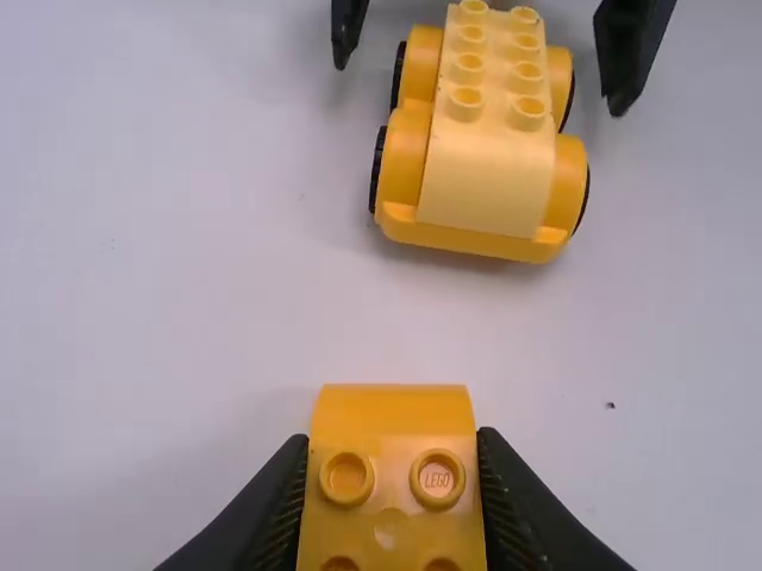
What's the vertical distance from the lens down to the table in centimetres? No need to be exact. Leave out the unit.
11

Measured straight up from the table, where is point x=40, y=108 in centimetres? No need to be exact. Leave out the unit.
0

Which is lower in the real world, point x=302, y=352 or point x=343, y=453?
point x=302, y=352

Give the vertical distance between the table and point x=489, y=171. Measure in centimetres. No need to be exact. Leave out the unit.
3

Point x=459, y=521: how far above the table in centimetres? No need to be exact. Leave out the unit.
3

